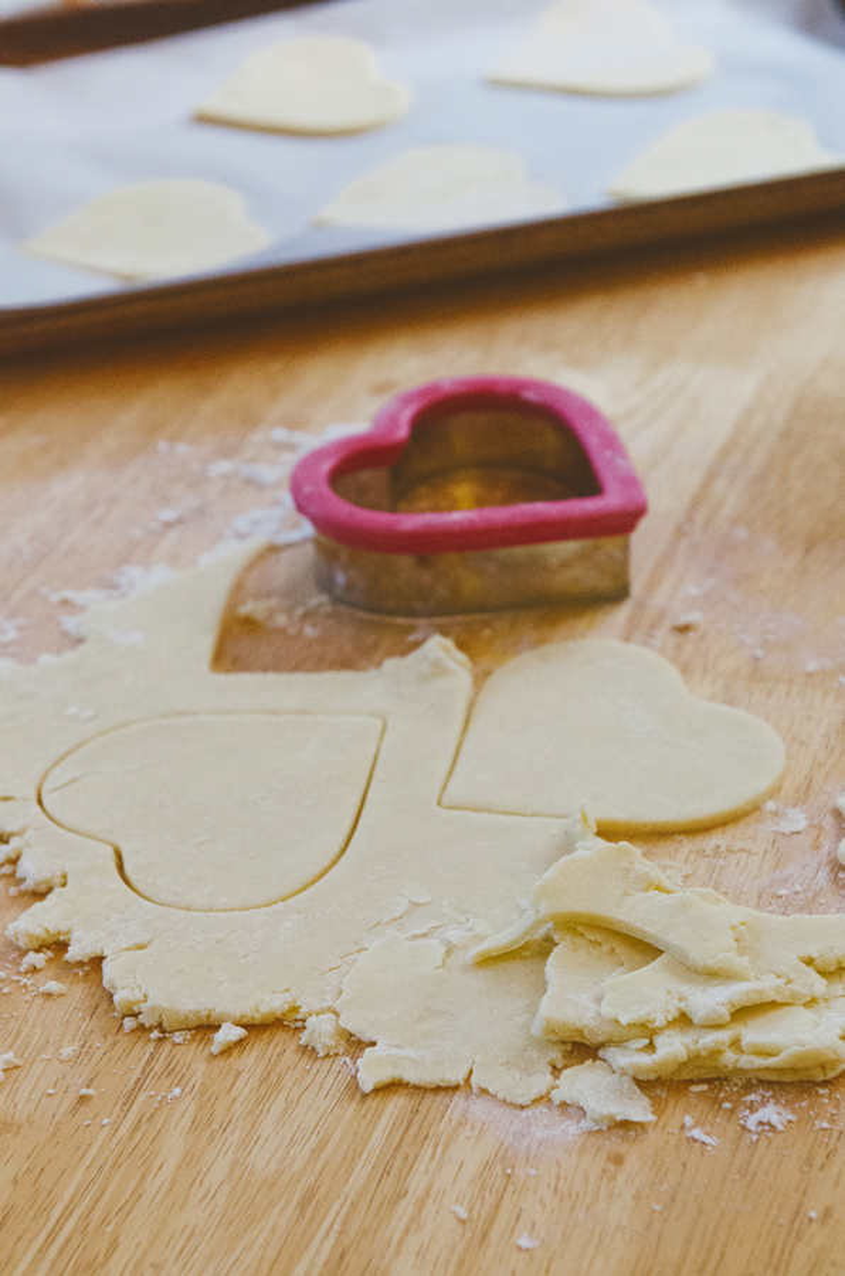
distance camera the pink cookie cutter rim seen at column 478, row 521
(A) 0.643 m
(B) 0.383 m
(B) 0.383 m
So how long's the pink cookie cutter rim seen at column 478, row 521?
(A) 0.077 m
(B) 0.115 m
(A) 0.077 m
